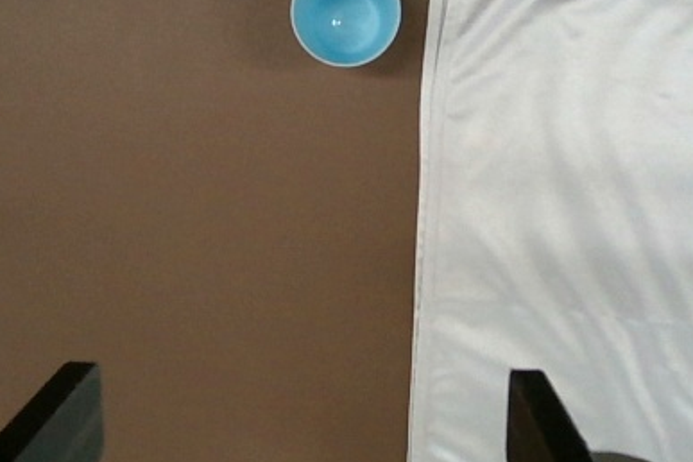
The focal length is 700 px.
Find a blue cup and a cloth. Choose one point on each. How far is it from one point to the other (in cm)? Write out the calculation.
Blue cup: at (346, 0), depth ≈ 55.4 cm
Cloth: at (668, 120), depth ≈ 56.7 cm
Offset in the image plane ≈ 28.1 cm
Depth offset = 56.7 − 55.4 = 1.3 cm
Straight-line distance = √(offset in the image plane² + depth offset²) = √(28.1² + 1.3²) = 28.1 cm
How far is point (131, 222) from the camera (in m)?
0.583
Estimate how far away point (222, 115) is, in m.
0.576
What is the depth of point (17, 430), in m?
0.120
